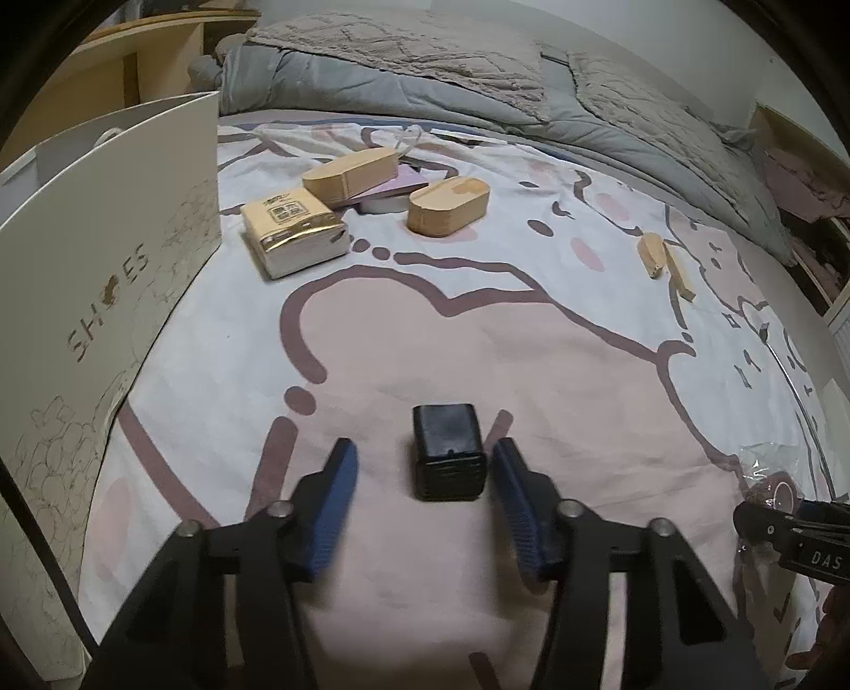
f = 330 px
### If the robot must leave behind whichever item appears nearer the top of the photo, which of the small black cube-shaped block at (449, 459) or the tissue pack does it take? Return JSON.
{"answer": "the small black cube-shaped block"}

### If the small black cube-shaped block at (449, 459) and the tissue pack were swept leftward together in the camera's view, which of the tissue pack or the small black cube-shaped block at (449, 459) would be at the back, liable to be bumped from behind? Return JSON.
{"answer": "the small black cube-shaped block"}

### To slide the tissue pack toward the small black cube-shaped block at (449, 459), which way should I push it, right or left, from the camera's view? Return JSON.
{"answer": "right"}

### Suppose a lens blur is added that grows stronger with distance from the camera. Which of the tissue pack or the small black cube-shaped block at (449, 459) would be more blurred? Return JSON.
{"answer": "the tissue pack"}

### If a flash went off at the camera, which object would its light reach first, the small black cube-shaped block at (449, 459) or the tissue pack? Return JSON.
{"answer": "the small black cube-shaped block"}

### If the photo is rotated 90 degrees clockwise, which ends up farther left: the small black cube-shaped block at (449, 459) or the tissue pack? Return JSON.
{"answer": "the small black cube-shaped block"}

